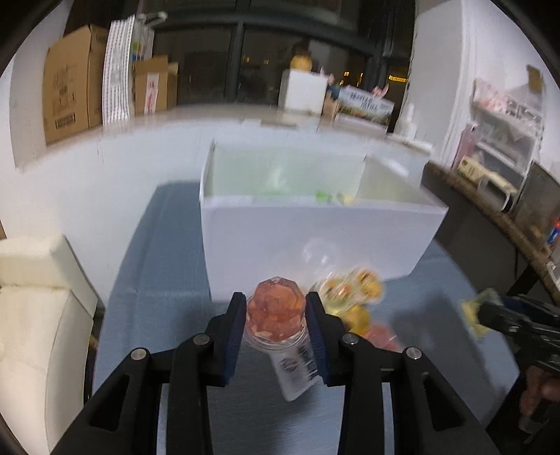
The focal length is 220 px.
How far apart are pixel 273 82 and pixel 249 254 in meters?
0.98

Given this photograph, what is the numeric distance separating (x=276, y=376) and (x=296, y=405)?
0.03m

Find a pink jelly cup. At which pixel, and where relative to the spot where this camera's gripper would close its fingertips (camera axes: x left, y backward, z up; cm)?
(276,312), offset (0.0, 2.4, -0.1)

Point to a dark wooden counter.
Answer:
(490, 210)

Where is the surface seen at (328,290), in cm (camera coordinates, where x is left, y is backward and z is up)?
(-5.4, -21.6, -5.0)

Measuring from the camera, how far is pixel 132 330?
0.17 m

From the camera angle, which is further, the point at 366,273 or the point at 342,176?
the point at 342,176

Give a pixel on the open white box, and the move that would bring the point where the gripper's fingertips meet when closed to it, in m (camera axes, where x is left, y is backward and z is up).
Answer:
[315, 241], offset (-0.036, -0.063, 0.035)

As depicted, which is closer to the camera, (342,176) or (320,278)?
(320,278)

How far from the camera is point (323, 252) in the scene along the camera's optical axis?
0.20 m

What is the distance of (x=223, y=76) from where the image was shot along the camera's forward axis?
730mm

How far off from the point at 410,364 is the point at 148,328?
219mm

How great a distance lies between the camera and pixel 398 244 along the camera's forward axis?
229 mm

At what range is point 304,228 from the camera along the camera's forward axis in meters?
0.18

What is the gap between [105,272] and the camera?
0.56m

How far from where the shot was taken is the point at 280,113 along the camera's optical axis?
0.63 m

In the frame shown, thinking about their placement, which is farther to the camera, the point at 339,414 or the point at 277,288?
the point at 339,414

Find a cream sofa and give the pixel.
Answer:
[32, 315]

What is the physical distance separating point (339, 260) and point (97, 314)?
0.98 metres

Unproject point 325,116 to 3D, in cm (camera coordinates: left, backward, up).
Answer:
(-20.3, -76.3, 52.2)

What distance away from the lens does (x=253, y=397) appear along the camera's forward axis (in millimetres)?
147
